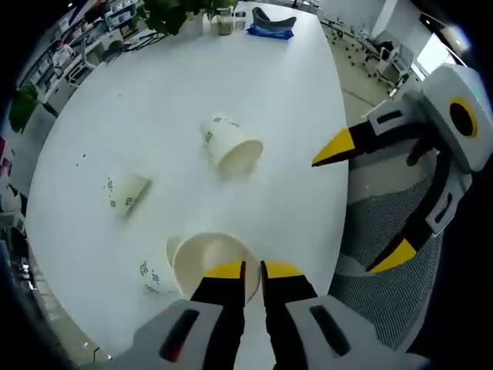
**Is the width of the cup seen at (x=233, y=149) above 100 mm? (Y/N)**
N

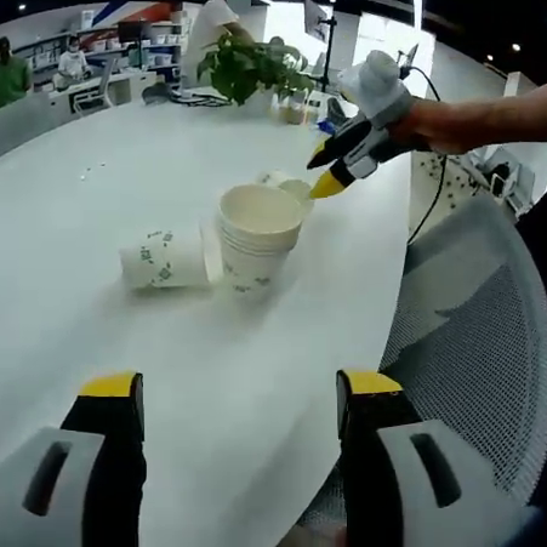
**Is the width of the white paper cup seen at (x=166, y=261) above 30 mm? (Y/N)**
Y

